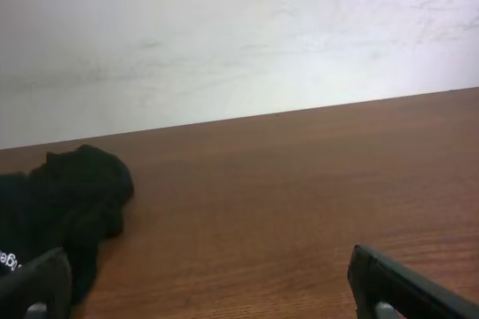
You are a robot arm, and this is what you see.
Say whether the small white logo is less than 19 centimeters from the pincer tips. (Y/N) N
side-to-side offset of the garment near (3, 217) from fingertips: 20.6 centimeters to the left.
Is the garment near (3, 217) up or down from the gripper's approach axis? The gripper should go down.
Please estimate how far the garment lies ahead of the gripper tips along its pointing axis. 15.7 centimeters in the pointing direction.
